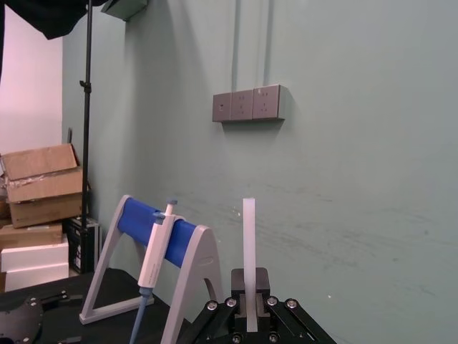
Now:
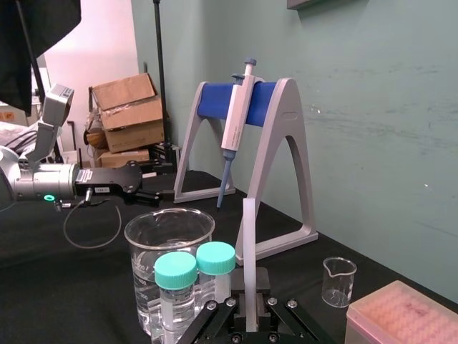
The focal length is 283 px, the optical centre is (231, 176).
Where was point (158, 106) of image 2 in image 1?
[79, 179]
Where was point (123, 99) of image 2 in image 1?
[38, 170]
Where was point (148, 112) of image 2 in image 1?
[66, 185]
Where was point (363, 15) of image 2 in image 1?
[274, 141]
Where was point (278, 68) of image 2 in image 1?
[203, 167]
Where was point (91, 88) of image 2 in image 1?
[0, 156]
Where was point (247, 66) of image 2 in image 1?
[168, 205]
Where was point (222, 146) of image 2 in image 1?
[139, 283]
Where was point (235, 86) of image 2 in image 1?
[155, 225]
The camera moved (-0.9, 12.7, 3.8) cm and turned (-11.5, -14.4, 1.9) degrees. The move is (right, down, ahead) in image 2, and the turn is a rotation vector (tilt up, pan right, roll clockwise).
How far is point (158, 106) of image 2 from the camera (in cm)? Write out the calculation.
Match in image 1: (79, 179)
Lens distortion: small
Corrected for the turn = (79, 179) rotated by (11.5, 14.4, -1.9) degrees = (159, 127)
Disparity in y = 127 - 106 = 21 px
Pixels from centre = 127 - 176 = -49 px
Depth = (focal length * move down - pixels from centre * move ahead) / disparity = (283 * 12.7 - (-49) * 3.8) / 21 = (3594.1 - (-186.2)) / 21 = 3780.3 / 21 = 180.0 cm
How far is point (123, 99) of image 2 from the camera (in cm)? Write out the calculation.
Match in image 1: (38, 170)
Lens distortion: small
Corrected for the turn = (38, 170) rotated by (11.5, 14.4, -1.9) degrees = (125, 121)
Disparity in y = 121 - 99 = 22 px
Pixels from centre = 121 - 176 = -55 px
Depth = (focal length * move down - pixels from centre * move ahead) / disparity = (283 * 12.7 - (-55) * 3.8) / 22 = (3594.1 - (-209)) / 22 = 3803.1 / 22 = 172.9 cm
